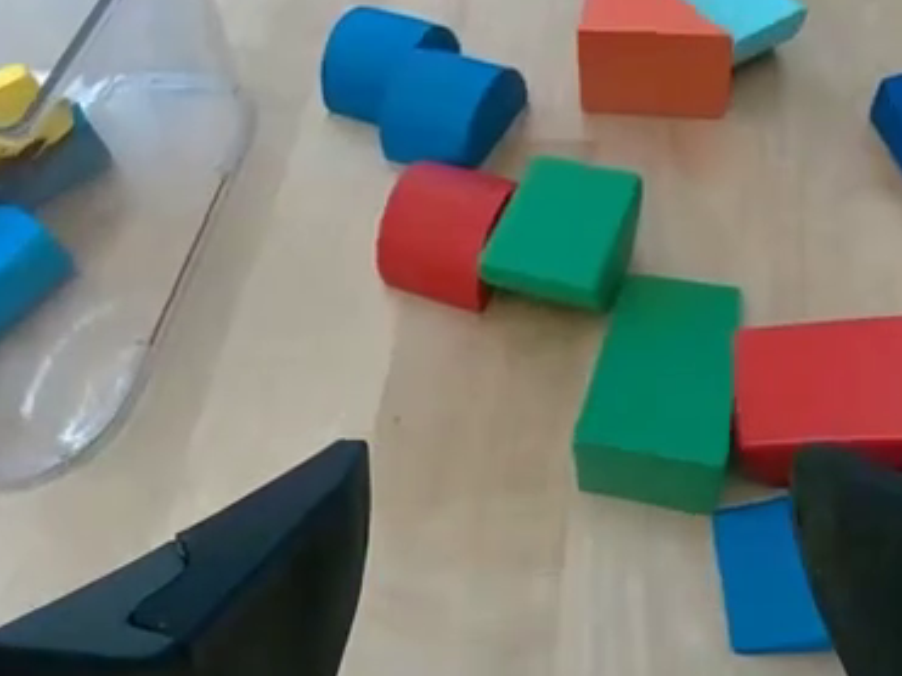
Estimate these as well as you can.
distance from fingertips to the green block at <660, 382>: 0.06 m
